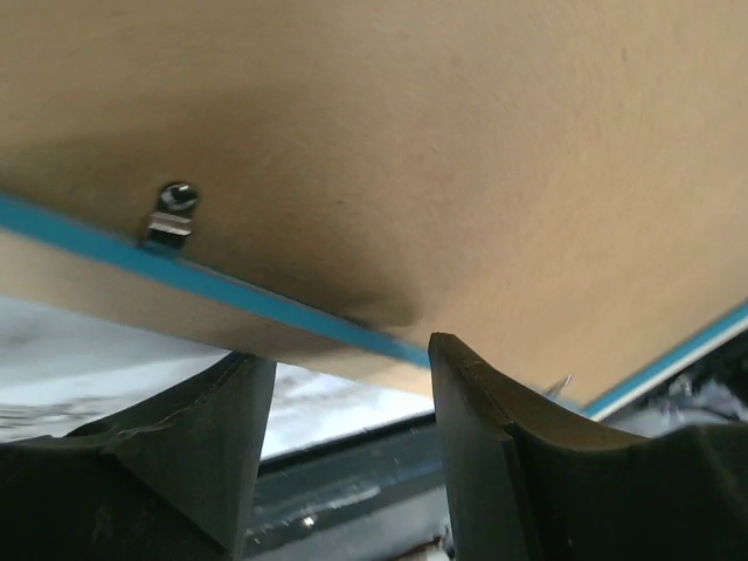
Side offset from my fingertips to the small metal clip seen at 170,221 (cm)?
left: 3.7 centimetres
